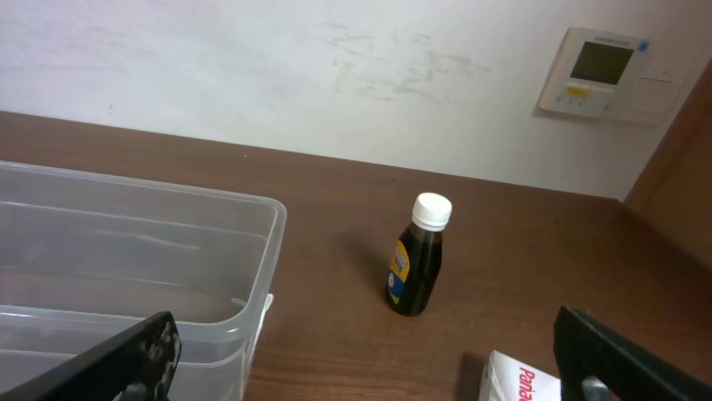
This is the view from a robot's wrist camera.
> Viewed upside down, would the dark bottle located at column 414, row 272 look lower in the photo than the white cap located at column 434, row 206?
no
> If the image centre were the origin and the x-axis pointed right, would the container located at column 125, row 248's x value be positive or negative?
negative
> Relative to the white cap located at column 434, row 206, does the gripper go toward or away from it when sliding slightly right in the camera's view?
toward
